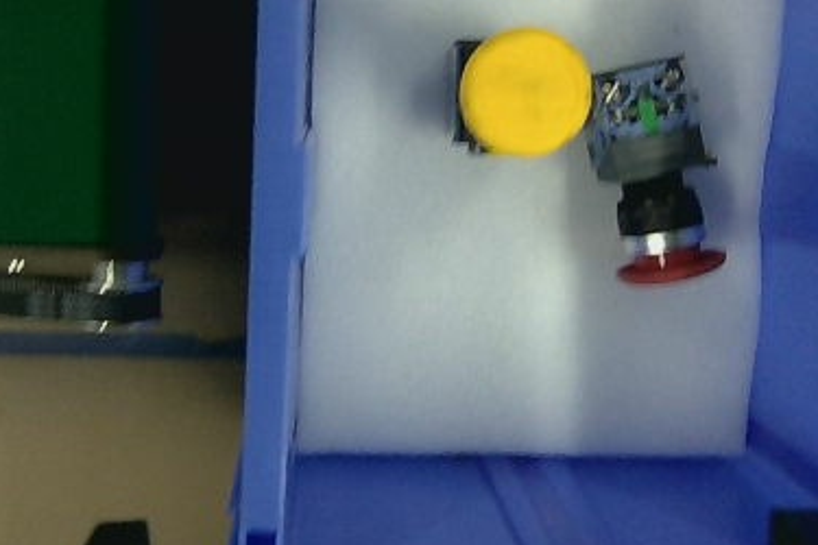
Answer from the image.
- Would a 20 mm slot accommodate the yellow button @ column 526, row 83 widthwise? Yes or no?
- No.
